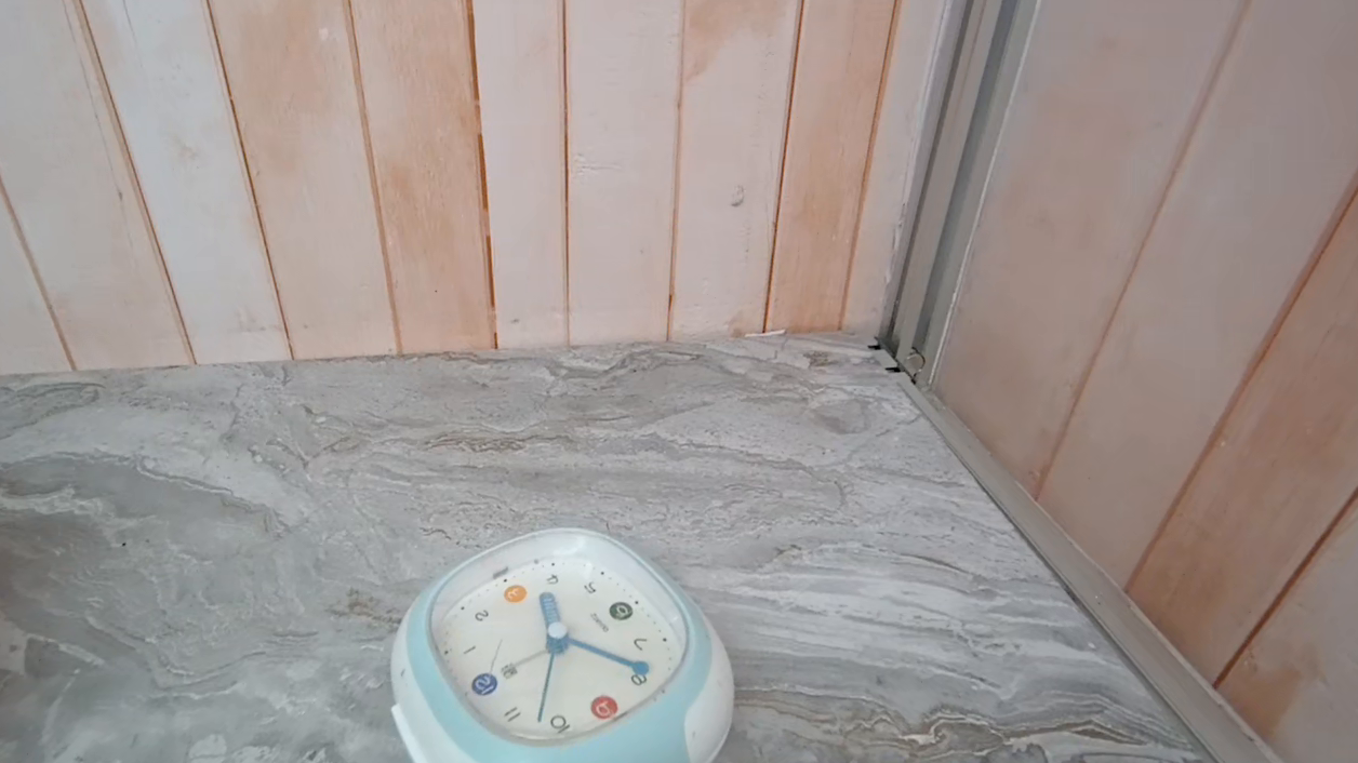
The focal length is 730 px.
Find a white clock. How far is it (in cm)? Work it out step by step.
Location: (560, 666)
Opposite edges: (413, 762), (703, 617)
Size in pixels = √((703 - 413)² + (762 - 617)²) = 324 px
Physical size ≈ 9.7 cm
Distance = focal length · physical size / size in pixels = 730 · 9.7 / 324 = 21.9 cm
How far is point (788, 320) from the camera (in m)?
0.485
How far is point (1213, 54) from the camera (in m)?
0.288
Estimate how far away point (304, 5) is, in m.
0.385
